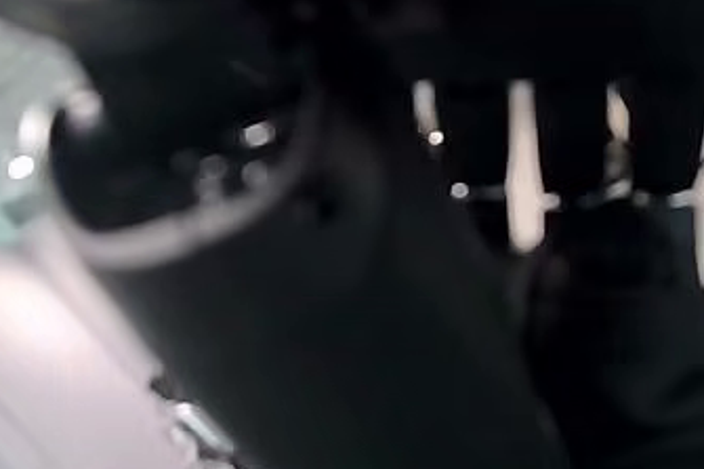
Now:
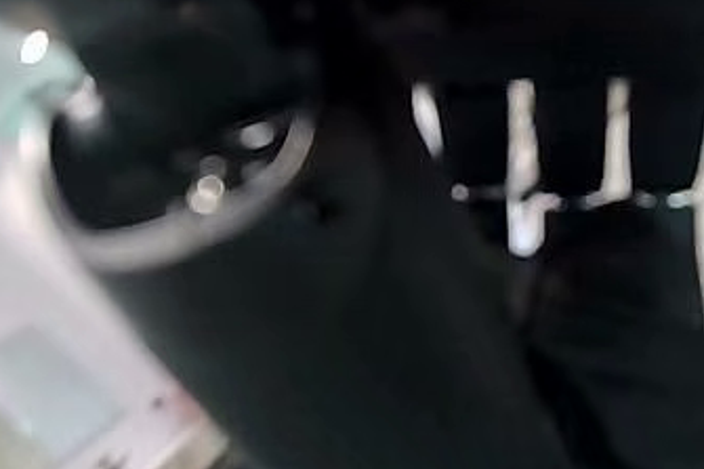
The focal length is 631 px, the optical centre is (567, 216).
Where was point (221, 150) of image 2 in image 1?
on the gripper
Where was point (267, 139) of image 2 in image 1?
on the gripper
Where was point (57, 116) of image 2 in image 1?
on the gripper
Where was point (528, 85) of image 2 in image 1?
on the gripper
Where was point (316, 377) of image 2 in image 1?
on the gripper
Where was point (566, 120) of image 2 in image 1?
on the gripper
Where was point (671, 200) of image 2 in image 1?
on the gripper
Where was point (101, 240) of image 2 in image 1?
on the gripper
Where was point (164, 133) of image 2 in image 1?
on the gripper
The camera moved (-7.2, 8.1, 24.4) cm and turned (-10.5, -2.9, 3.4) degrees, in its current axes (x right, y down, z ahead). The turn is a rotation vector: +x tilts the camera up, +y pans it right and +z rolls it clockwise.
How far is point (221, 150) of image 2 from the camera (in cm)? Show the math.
In image 1: it moves with the camera, so can't triangulate
Depth ~ 6.9 cm
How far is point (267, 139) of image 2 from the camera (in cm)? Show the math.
In image 1: it moves with the camera, so can't triangulate
Depth ~ 6.8 cm
